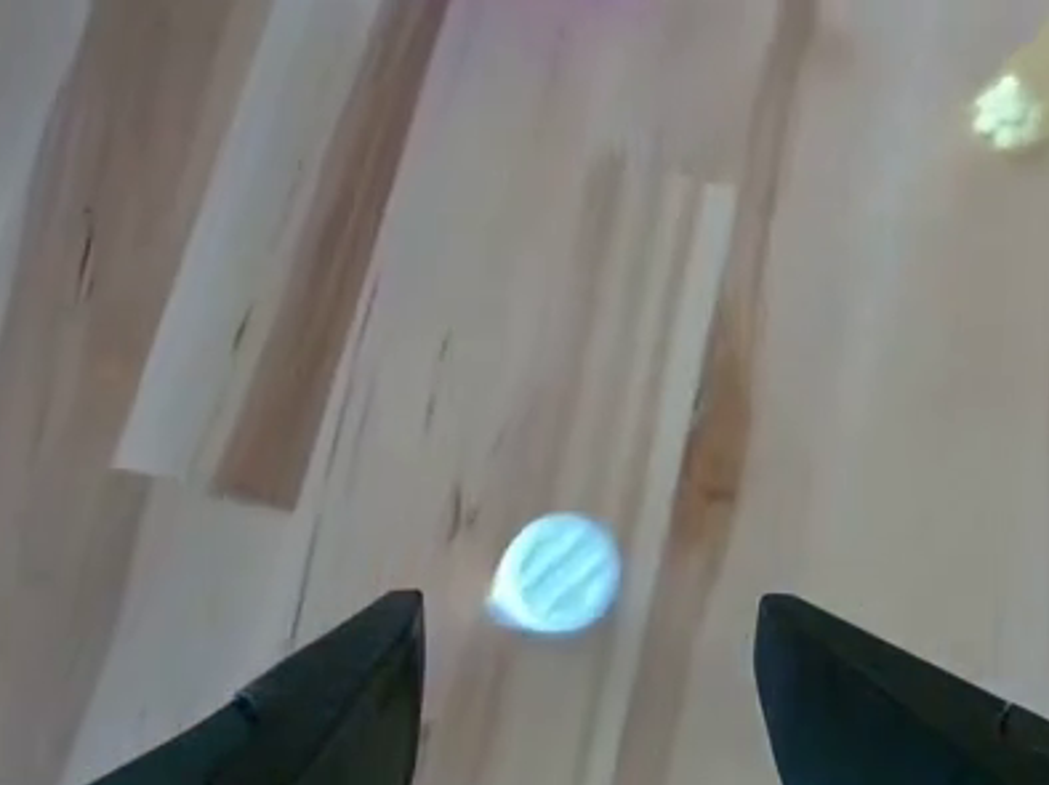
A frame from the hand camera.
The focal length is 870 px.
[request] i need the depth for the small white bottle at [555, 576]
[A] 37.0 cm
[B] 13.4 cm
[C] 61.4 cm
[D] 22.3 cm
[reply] [B]
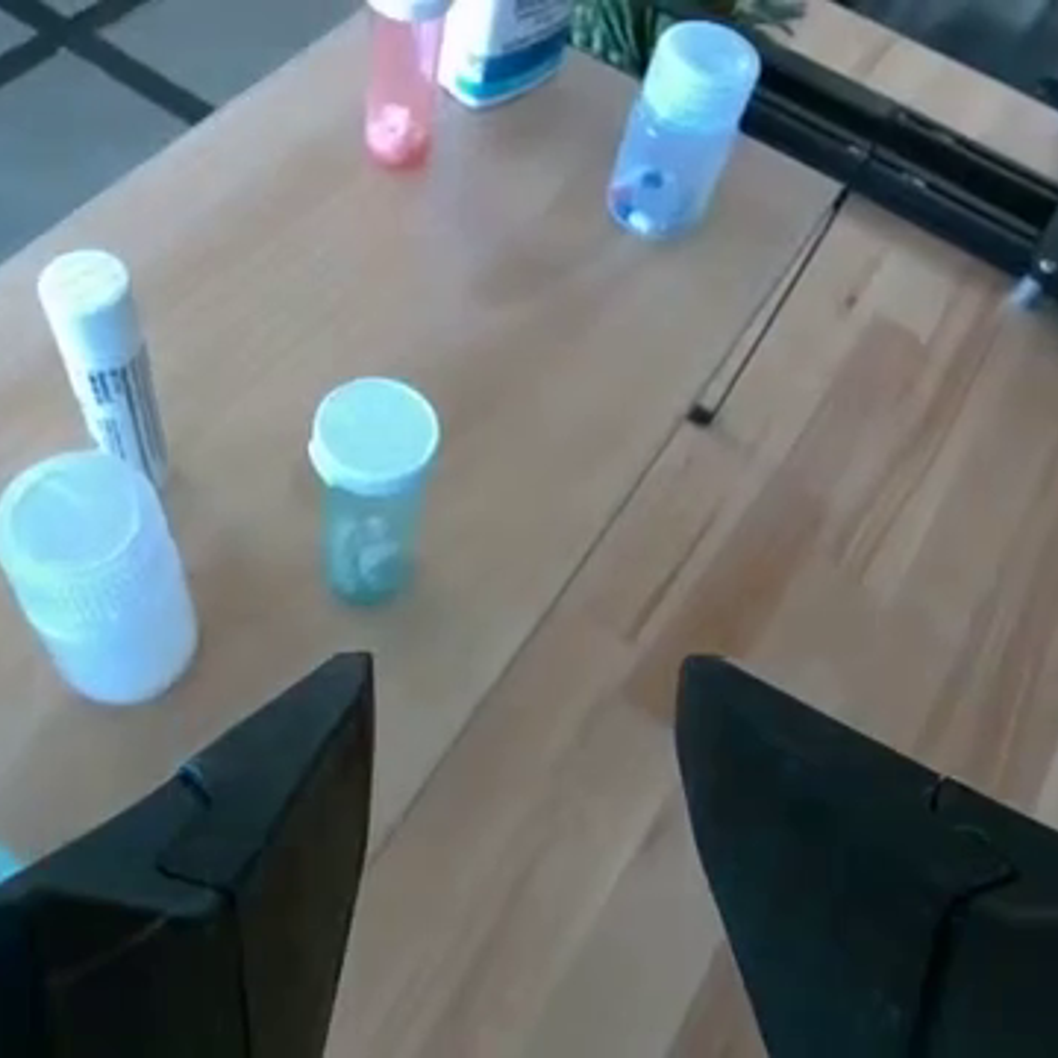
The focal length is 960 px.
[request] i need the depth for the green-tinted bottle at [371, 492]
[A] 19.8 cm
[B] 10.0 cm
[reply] [A]
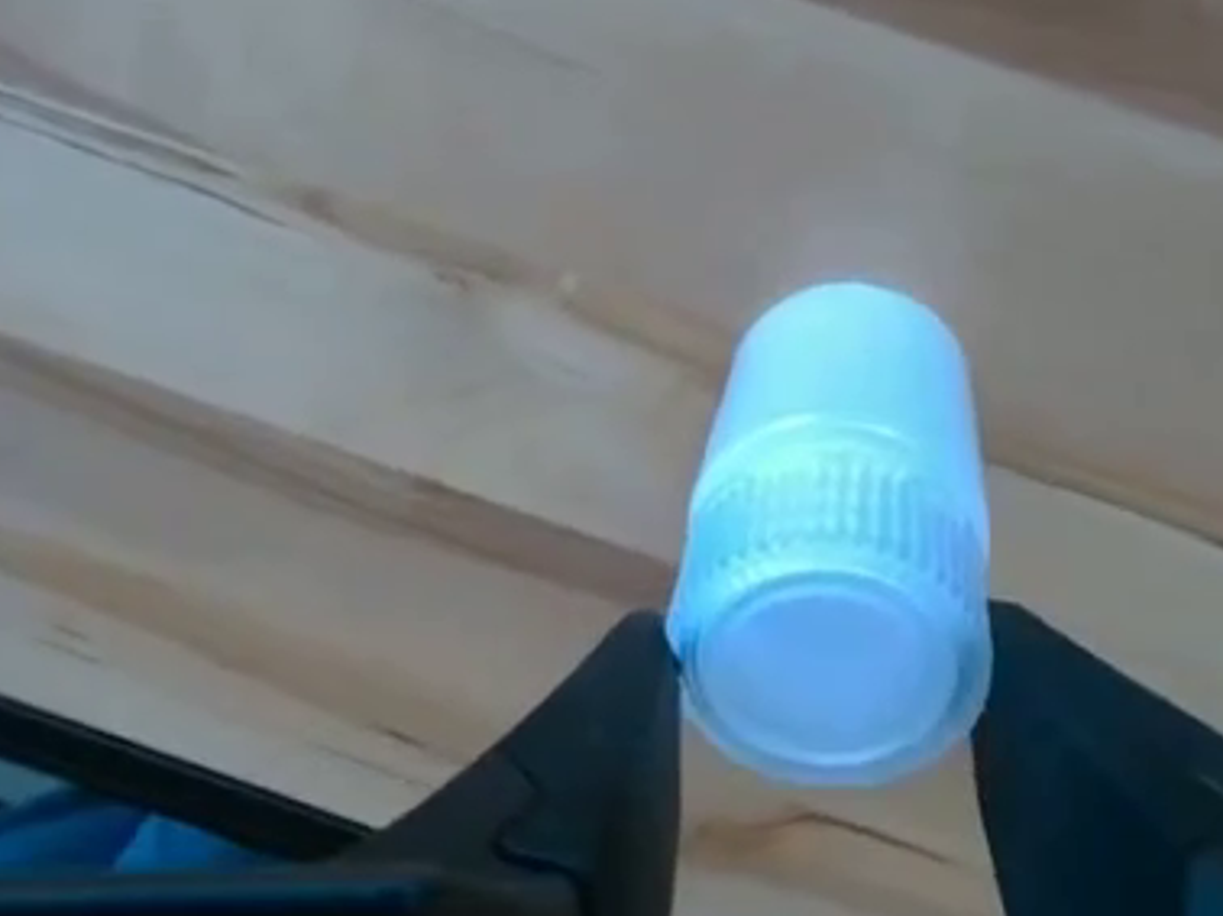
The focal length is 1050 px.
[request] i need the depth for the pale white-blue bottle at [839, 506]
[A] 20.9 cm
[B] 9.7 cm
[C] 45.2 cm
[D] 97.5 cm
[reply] [B]
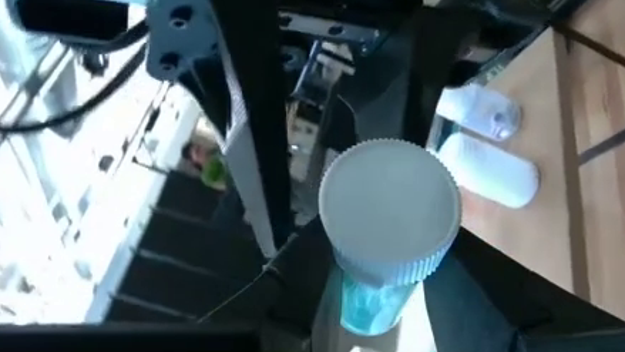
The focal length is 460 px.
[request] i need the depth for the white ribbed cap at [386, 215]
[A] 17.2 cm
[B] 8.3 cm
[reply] [B]
